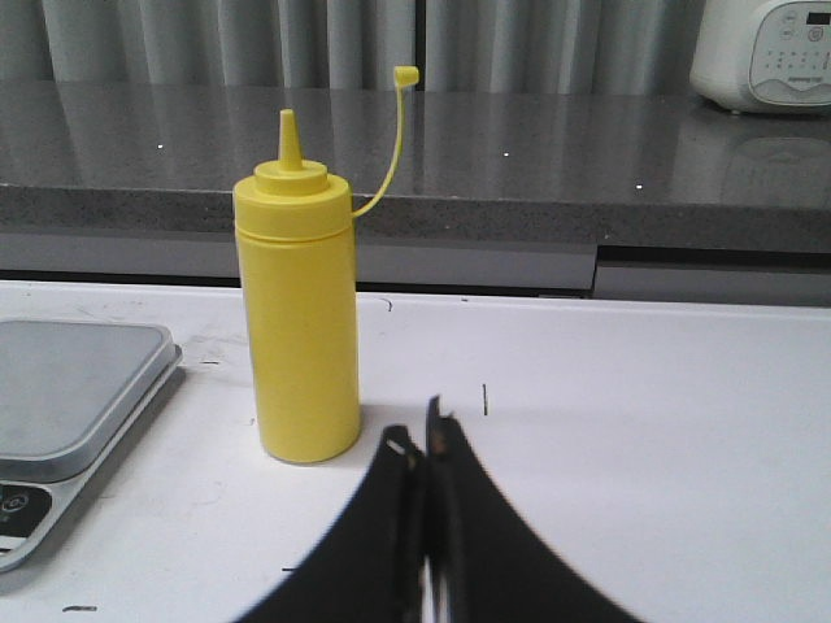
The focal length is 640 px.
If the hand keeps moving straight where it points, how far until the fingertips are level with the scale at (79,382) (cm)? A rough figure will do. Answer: 26 cm
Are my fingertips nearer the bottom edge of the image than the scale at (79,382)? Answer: yes
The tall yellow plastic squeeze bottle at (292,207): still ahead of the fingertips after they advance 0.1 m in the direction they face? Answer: yes
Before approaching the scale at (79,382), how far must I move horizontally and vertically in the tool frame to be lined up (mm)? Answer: left 210 mm, down 119 mm
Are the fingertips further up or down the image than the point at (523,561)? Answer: up
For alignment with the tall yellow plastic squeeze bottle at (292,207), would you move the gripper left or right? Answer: left
